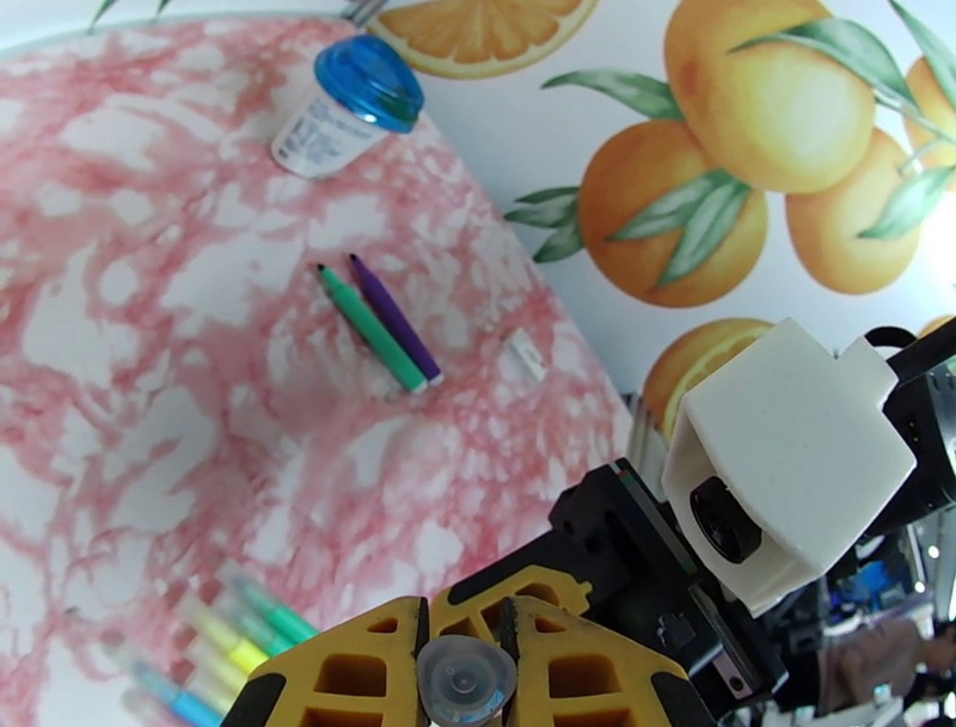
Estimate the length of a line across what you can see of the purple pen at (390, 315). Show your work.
True size ~ 12.1 cm
Edges: (350, 255), (436, 383)
Size in the image = sqrt((436 - 350)**2 + (383 - 255)**2) = 154 px
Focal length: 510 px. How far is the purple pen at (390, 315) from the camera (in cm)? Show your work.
Depth = focal length * true size / size in the image = 510 * 12.1 / 154 = 40.1 cm
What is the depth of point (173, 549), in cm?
21.1
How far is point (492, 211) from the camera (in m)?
0.62
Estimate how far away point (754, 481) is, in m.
0.07
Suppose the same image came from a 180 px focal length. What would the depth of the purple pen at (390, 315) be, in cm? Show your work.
Depth = focal length * true size / size in the image = 180 * 12.1 / 154 = 14.1 cm
